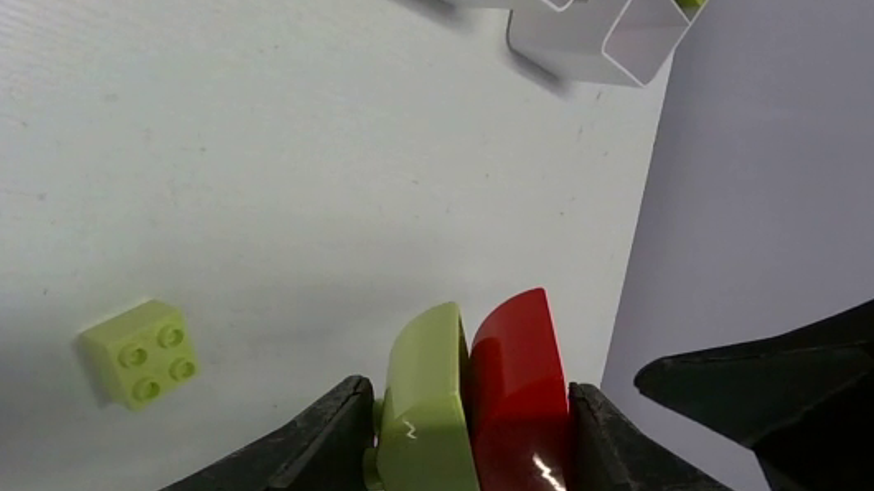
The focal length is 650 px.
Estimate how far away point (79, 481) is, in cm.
26.2
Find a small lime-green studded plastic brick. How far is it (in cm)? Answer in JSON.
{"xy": [139, 350], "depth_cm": 24.9}
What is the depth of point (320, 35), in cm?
30.5
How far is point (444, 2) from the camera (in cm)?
37.2
